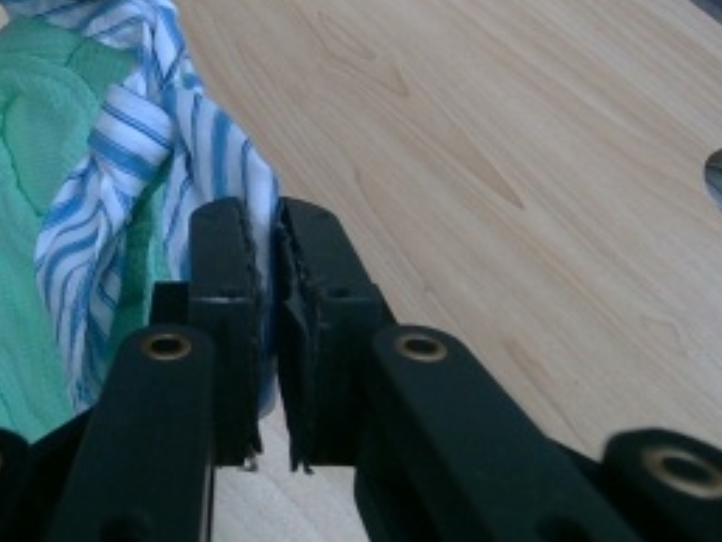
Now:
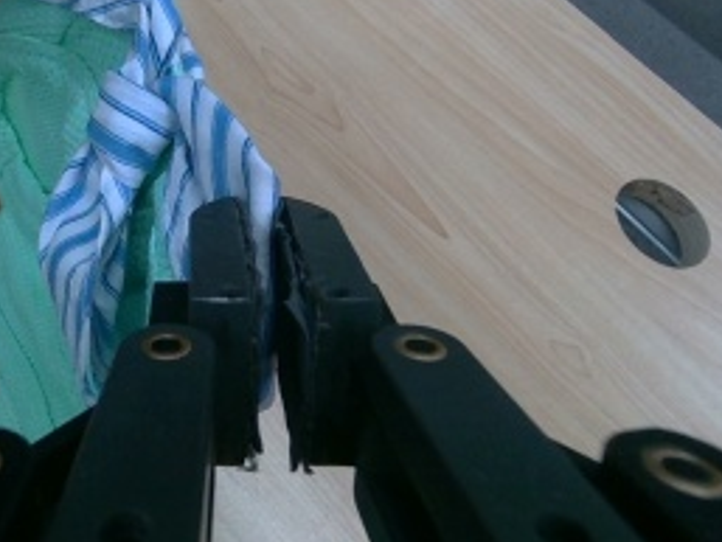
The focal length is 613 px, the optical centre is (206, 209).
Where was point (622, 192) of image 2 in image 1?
[709, 161]
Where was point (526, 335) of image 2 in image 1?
[614, 310]
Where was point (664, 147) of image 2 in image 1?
out of view
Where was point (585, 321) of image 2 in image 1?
[677, 296]
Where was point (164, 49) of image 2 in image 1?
moved
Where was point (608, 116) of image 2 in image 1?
[690, 82]
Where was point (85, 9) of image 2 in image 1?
moved
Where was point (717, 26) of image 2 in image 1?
out of view
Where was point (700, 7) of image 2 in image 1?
out of view
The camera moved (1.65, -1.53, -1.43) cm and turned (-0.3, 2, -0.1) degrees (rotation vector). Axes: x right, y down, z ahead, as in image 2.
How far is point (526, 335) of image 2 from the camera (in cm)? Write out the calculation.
Match in image 1: (614, 310)
Lens distortion: small
Corrected for the turn = (614, 310) rotated by (0.3, -2, 0.1) degrees = (583, 305)
Parallax in x = 583 - 526 = 57 px
Pixels from centre = 583 - 206 = 377 px
Depth = (focal length * move right - pixels from centre * move ahead) / parallax = (613 * 1.65 - 377 * (-1.43)) / 57 = (1011.45 - (-539.11)) / 57 = 1550.56 / 57 = 27.2 cm
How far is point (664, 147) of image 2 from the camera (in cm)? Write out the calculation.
Match in image 1: out of view, so can't triangulate
Depth: about 32.6 cm
